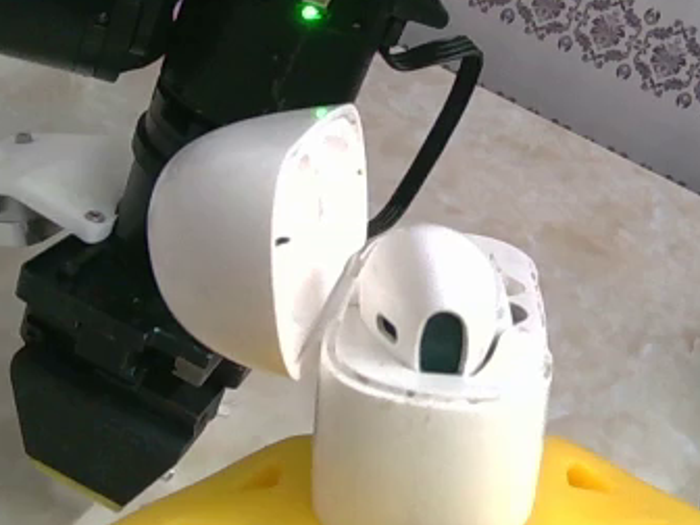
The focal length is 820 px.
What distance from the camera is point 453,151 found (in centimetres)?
60.3

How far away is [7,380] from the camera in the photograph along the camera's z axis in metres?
0.349

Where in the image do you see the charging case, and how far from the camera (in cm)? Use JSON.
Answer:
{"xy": [430, 478], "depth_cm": 6.6}

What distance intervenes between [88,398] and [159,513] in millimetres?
192

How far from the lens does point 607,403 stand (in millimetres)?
440

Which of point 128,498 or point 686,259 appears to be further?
point 686,259

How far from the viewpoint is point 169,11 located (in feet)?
0.711

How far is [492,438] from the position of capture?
6.6 cm

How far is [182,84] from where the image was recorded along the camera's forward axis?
225mm

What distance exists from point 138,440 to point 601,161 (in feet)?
1.668

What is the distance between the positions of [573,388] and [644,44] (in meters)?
0.394

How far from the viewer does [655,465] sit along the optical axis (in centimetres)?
41.4

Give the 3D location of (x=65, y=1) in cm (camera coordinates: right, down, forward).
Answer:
(-6.8, -6.2, 19.5)

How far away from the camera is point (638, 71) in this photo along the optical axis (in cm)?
71.4

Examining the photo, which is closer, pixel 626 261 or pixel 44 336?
pixel 44 336

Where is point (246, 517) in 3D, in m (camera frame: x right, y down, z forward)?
(-0.009, 0.022, 0.073)

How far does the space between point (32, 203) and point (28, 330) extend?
0.127 feet

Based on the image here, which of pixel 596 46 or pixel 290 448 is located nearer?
pixel 290 448
